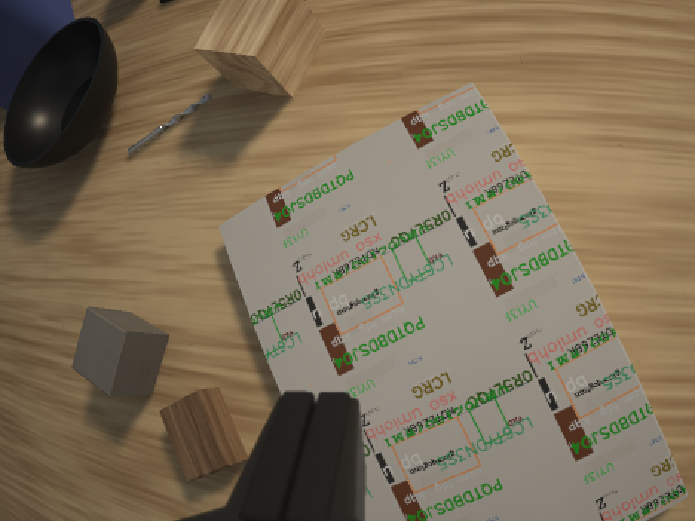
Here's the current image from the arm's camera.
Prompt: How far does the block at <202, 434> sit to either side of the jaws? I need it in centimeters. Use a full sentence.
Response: Lining my fingers up with the block at <202, 434> takes a sideways move of 8.3 cm to the left.

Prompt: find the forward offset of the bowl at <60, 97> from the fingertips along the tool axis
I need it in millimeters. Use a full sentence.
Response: Ignoring sideways offset, the bowl at <60, 97> is ahead of the fingertips along the gripper's axis by 243 mm.

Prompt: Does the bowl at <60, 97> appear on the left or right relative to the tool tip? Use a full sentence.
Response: Relative to the gripper, the bowl at <60, 97> is on the left.

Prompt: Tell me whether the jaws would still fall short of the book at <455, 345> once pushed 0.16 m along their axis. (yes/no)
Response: No.

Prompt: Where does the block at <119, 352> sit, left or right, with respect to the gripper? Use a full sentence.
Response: In the photo, the block at <119, 352> is found to the left of the gripper.

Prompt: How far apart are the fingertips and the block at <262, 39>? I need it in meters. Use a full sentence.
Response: The block at <262, 39> is located 0.190 m from the end effector's fingertips.

